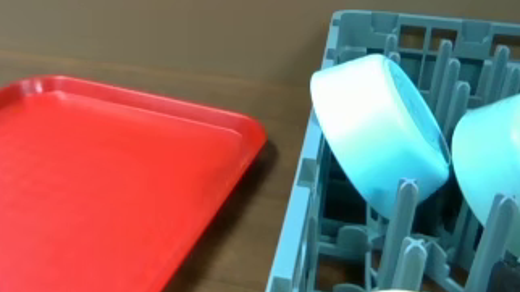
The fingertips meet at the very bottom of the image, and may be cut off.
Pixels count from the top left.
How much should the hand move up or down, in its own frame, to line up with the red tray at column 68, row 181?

down 17.9 cm

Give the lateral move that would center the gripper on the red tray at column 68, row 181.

left 14.4 cm

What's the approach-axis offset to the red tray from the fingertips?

29.6 cm

